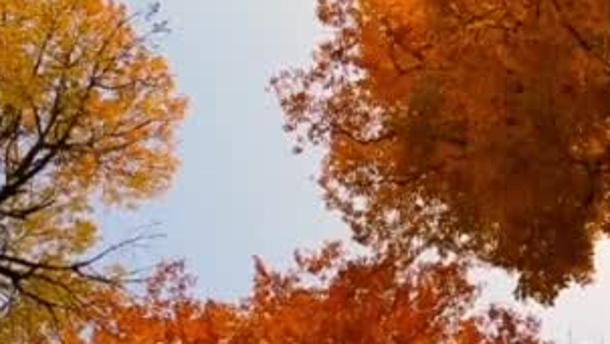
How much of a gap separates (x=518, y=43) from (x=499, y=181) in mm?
1116

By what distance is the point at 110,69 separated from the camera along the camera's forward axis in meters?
17.0

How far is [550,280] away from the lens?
10.5 m

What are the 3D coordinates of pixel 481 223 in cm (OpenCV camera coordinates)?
(161, 47, 1155)

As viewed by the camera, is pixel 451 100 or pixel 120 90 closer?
pixel 451 100

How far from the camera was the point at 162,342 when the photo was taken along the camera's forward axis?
13.8 meters

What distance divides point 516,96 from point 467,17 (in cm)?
200

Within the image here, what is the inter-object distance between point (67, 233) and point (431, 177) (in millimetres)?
6890

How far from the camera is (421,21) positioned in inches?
523

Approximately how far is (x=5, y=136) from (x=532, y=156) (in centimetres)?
791

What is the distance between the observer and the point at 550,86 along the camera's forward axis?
9.37 m

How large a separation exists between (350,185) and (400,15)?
7.43 ft

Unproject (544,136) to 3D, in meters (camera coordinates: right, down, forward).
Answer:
(1.79, -0.26, 9.47)

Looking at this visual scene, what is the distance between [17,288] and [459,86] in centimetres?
650

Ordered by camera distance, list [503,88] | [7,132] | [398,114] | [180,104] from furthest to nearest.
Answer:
[180,104], [7,132], [398,114], [503,88]

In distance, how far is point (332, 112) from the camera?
15598 millimetres

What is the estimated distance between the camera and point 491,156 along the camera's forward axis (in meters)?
9.80

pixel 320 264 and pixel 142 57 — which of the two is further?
pixel 142 57

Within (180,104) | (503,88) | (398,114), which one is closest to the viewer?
(503,88)

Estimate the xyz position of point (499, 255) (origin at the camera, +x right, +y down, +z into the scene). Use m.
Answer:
(1.74, 0.75, 11.36)

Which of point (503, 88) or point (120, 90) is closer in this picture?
point (503, 88)

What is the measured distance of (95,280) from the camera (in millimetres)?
16047

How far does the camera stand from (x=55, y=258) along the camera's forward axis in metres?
17.5
